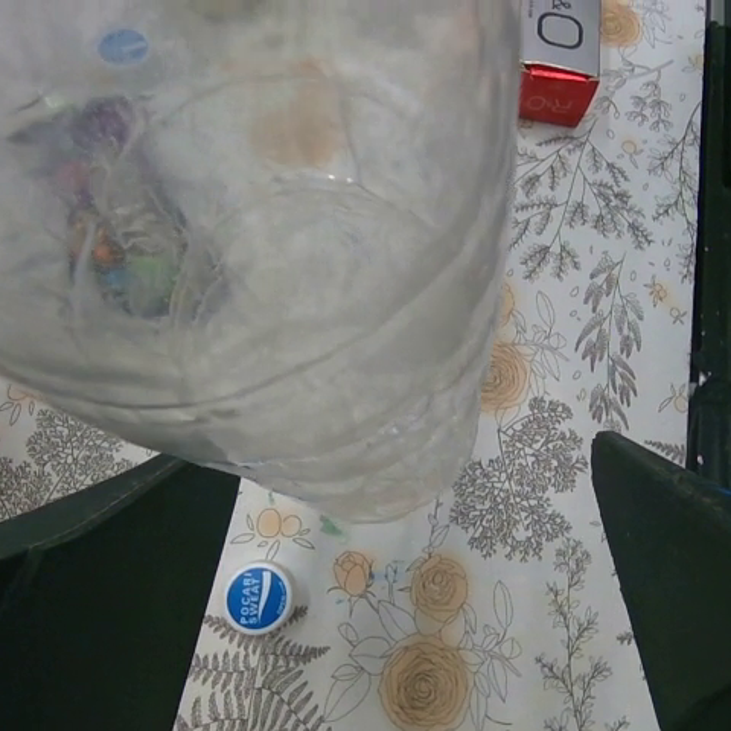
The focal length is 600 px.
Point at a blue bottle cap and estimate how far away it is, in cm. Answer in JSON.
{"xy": [258, 605], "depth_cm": 24.6}
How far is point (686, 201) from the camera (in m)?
0.352
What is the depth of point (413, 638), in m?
0.263
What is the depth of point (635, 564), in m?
0.121
